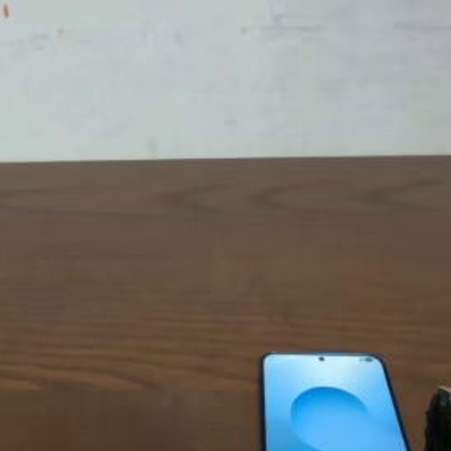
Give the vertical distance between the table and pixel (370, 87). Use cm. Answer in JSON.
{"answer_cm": 7.9}

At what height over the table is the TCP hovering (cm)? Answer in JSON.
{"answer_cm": 16.6}

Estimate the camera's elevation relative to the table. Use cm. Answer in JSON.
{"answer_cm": 24.5}

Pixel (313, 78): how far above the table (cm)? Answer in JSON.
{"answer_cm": 8.9}

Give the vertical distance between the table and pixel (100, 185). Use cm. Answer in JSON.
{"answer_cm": 0.0}

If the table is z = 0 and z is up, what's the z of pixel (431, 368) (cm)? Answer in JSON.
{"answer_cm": 0.0}

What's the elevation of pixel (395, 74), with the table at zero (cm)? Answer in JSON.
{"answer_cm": 9.2}

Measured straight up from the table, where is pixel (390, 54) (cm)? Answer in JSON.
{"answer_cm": 11.3}

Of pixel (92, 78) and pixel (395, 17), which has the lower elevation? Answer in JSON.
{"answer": "pixel (92, 78)"}

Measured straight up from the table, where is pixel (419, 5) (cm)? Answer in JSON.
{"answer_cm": 16.0}

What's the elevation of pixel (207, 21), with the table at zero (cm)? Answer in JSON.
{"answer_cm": 14.9}

